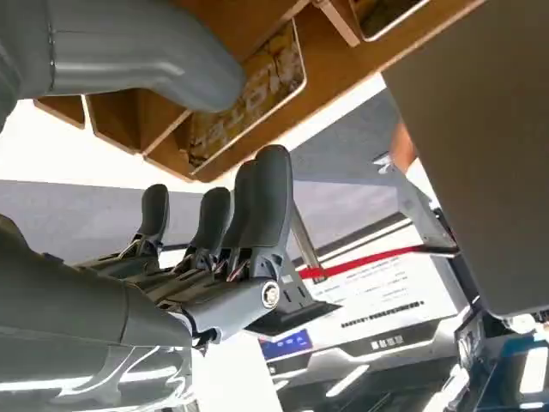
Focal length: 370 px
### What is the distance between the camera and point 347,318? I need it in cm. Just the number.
677

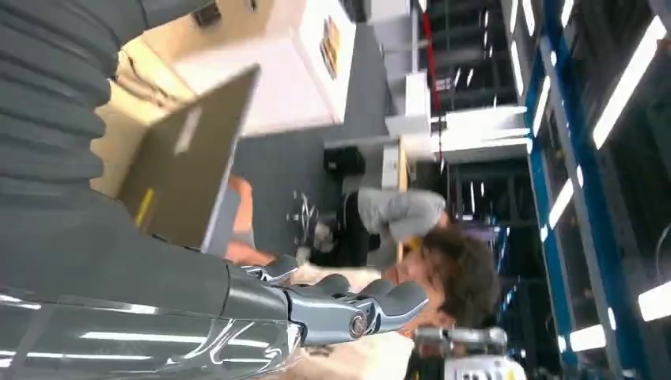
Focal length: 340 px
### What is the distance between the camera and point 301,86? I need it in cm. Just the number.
61

